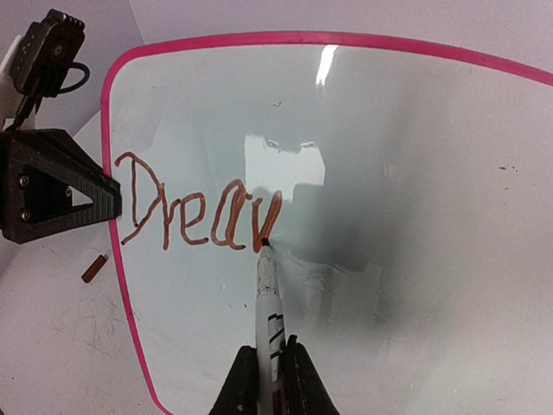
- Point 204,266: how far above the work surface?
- 163 mm
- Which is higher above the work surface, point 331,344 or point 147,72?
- Point 147,72
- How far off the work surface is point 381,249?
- 180 mm
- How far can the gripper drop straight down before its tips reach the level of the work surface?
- 195 mm
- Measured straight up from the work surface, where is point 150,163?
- 207 mm
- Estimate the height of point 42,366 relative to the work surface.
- 0 mm
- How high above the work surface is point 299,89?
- 236 mm
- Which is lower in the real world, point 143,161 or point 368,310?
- Point 368,310
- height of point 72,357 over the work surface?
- 0 mm
